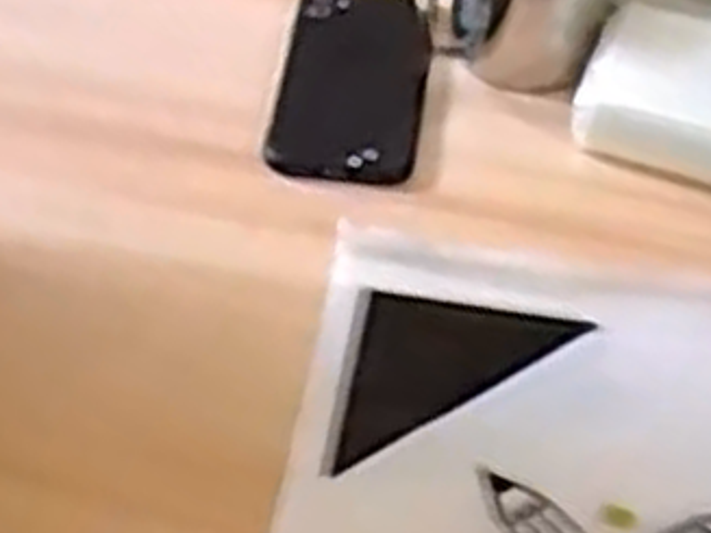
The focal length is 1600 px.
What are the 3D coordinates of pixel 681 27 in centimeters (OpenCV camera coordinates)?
(16.1, -11.8, 79.8)

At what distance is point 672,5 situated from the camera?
825mm

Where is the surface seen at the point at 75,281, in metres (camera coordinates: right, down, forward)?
(-0.127, 0.007, 0.721)

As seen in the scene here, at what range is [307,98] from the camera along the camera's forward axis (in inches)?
31.93

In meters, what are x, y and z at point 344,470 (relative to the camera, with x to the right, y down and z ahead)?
(-0.005, 0.086, 0.670)

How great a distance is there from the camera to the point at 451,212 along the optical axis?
2.531ft

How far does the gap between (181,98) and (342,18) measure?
110 millimetres

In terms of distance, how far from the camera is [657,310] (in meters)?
0.738

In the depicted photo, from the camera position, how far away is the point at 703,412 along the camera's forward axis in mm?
699

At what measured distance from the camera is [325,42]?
0.840m

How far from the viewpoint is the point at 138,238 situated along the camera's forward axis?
2.423ft

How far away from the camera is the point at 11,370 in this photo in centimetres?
70.5

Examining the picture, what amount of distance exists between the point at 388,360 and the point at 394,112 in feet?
0.518

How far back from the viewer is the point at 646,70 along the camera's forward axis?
0.791 metres
